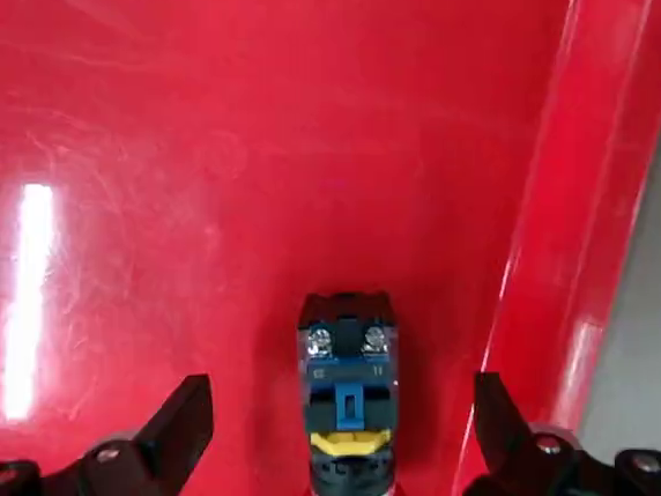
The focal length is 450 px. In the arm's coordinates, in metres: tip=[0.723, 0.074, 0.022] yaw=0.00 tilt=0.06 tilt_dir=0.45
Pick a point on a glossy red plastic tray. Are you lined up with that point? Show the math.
Glossy red plastic tray: at (175, 115)
Spot straight below the gripper: (346, 377)
Offset right in the picture ≈ -0.058 m
Offset up in the picture ≈ 0.092 m
Picture right, in the arm's axes = (cos(yaw), sin(yaw)) = (cos(0.00), sin(0.00)) = (1.000, 0.000)
Picture up, in the arm's axes = (-sin(yaw), cos(yaw)) = (0.000, 1.000)
Move = offset right * picture right + offset up * picture up = -0.058 * (1.000, 0.000) + 0.092 * (0.000, 1.000) = (-0.058, 0.092) m
New position = tip + move = (0.723, 0.074) + (-0.058, 0.092) = (0.665, 0.166) m
Distance to move = sqrt((-0.058)^2 + 0.092^2) = 0.109 m
Lined up (within 0.02 m)? 0.109 >= 0.02, so no
